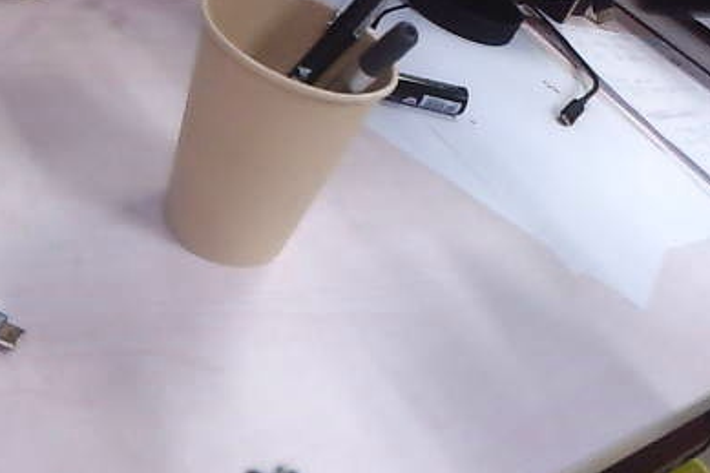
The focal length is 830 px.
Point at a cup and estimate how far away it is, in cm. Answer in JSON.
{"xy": [265, 137], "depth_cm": 28.5}
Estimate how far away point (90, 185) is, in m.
0.331
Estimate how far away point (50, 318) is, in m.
0.273
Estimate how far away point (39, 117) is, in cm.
35.1
